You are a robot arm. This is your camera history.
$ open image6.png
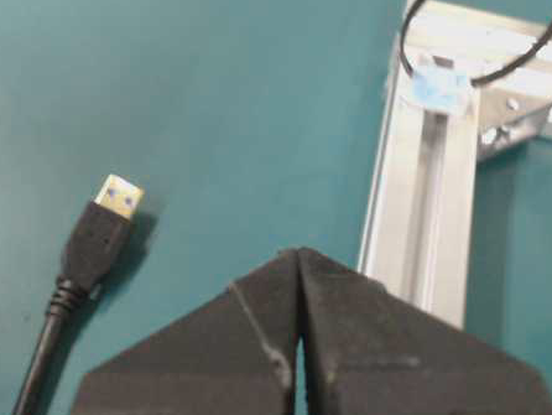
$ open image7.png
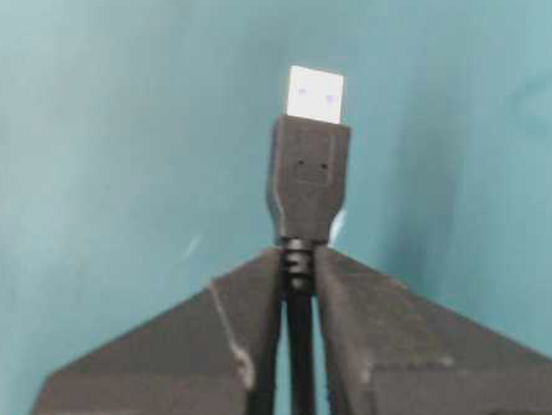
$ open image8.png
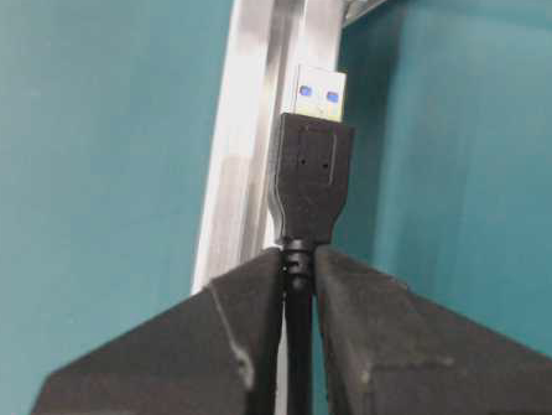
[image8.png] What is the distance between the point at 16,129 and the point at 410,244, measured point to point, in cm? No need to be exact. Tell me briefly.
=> About 12 centimetres apart.
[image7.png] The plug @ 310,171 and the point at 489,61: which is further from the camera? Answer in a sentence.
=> I'd go with the point at 489,61.
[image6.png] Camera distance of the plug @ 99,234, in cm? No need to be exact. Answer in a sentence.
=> It's roughly 25 centimetres from the lens.
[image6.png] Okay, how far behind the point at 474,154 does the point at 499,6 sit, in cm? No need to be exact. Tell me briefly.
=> by 9 centimetres
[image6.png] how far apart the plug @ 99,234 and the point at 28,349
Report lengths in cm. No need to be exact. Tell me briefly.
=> Looks like 4 centimetres.
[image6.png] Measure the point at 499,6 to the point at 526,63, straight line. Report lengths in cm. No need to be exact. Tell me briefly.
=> Straight line: 10 centimetres.
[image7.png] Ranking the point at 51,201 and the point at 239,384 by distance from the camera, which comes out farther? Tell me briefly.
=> The point at 51,201, I'd say.
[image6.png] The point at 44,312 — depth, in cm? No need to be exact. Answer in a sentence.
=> Its depth is about 23 centimetres.
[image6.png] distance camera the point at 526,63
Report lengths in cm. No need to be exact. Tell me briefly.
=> 26 centimetres from the camera.
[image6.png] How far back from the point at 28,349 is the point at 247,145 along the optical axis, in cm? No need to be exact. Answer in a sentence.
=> It's 6 centimetres farther away.
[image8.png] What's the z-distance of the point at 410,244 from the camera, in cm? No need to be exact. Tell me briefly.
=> 23 centimetres or so.
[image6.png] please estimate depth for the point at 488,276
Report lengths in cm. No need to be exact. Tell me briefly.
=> About 26 centimetres from the camera.
